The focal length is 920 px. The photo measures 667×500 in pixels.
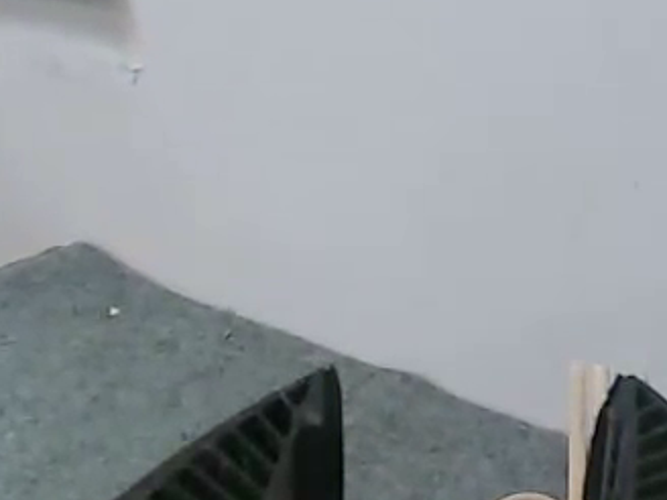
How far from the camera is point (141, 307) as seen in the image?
0.72 metres

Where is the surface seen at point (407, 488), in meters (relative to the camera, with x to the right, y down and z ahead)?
(0.043, 0.137, 0.539)

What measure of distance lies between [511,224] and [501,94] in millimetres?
83

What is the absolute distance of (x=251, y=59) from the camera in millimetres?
622

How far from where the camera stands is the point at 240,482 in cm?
10.4

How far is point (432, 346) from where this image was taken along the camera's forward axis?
63.9 centimetres

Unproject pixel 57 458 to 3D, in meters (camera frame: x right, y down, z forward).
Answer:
(-0.169, 0.127, 0.586)

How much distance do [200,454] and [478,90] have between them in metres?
0.45

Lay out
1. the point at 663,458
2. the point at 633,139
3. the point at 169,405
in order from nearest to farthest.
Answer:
1. the point at 663,458
2. the point at 633,139
3. the point at 169,405

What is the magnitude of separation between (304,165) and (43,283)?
26.0cm

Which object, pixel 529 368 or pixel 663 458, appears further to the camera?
pixel 529 368

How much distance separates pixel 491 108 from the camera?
1.741ft

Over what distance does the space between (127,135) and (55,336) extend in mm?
164

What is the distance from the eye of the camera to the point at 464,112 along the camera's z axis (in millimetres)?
544

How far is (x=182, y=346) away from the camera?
26.53 inches

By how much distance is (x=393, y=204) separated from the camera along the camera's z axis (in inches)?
23.90

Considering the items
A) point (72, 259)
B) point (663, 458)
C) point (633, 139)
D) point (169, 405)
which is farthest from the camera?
point (72, 259)

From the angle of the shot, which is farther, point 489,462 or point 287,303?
point 287,303

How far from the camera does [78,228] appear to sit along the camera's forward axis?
2.727ft

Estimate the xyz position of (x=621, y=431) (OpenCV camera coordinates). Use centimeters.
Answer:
(3.5, 2.2, 11.4)

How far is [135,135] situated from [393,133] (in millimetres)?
242

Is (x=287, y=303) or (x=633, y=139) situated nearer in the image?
(x=633, y=139)

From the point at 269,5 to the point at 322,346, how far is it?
0.25m
